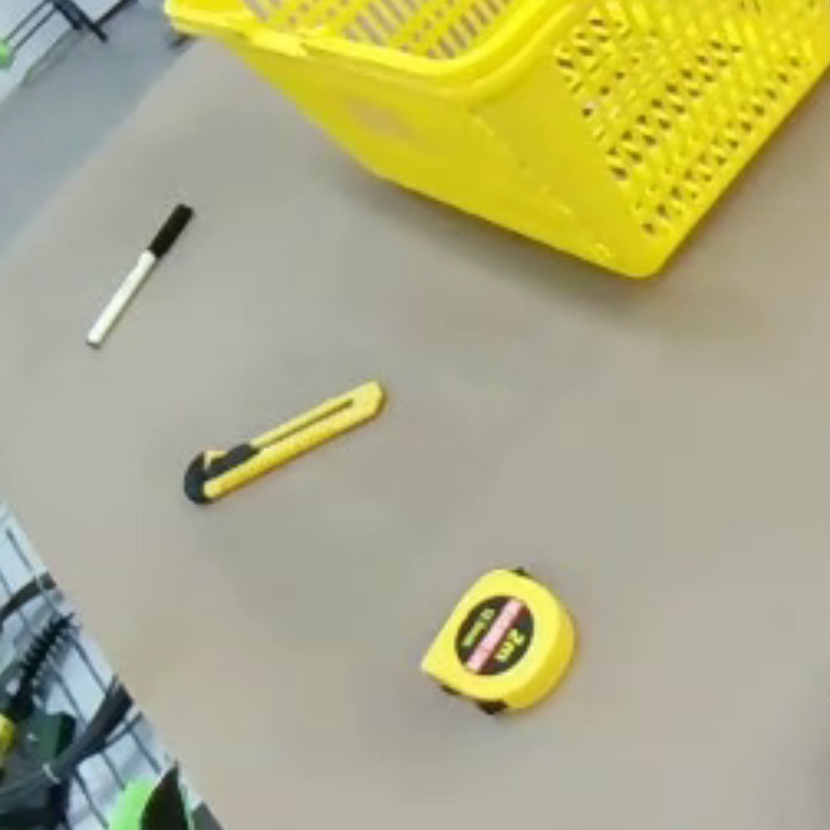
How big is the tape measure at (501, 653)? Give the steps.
True span ≈ 5.7 cm
Edge pixels: (472, 698), (545, 588)
Span in the image = √((545 − 472)² + (698 − 588)²) = 132 px
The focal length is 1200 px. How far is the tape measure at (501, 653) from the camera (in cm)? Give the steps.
Depth = focal length × true span / span in the image = 1200 × 5.7 / 132 = 51.8 cm
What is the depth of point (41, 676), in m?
0.931
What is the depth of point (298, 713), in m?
0.584
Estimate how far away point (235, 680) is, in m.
0.618
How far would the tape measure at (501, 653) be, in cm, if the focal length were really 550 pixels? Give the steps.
Depth = focal length × true span / span in the image = 550 × 5.7 / 132 = 23.8 cm
